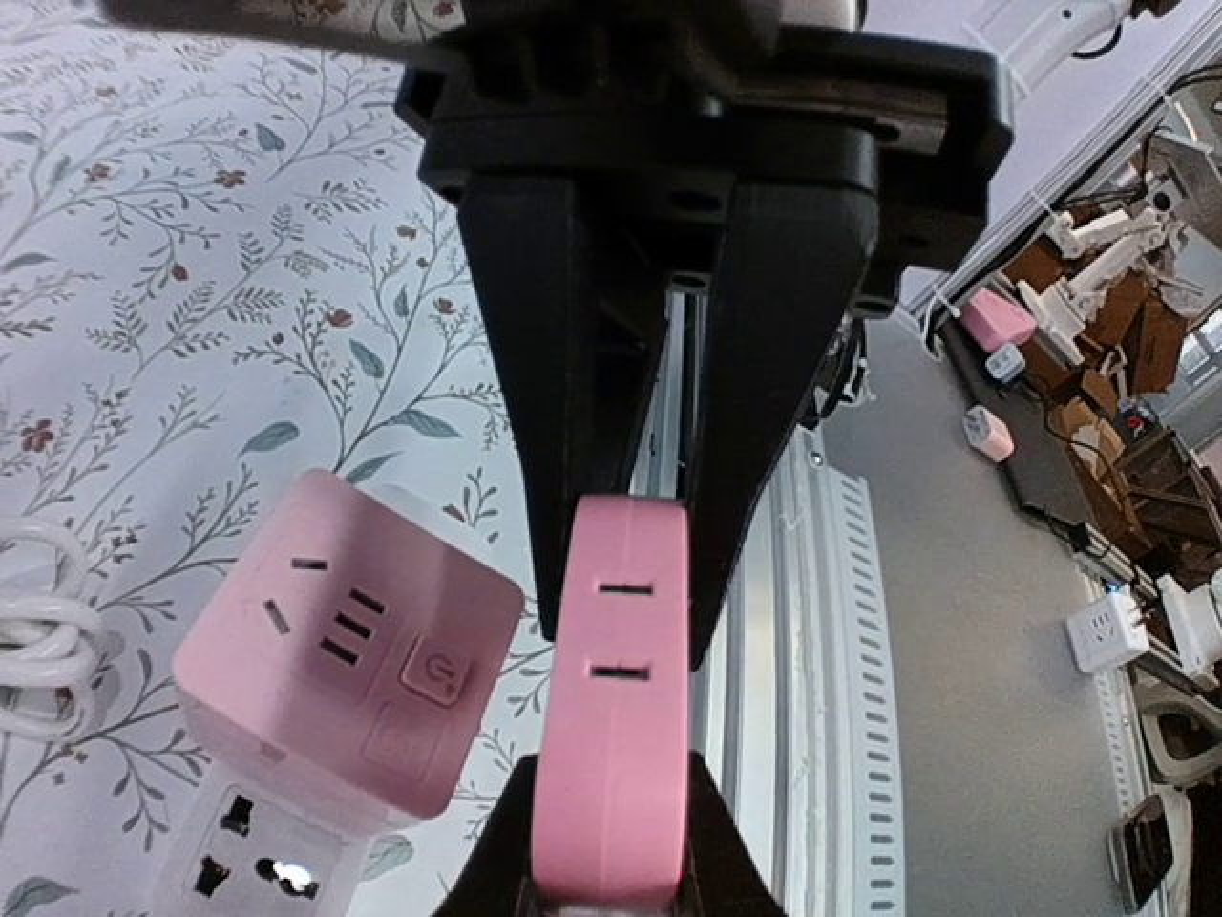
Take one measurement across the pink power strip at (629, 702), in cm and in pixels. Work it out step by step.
Actual size ≈ 1.6 cm
Endpoints: (550, 697), (685, 706)
Size in pixels = √((685 - 550)² + (706 - 697)²) = 135 px
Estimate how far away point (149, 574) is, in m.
0.18
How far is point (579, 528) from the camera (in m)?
0.09
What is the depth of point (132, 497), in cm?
18.6
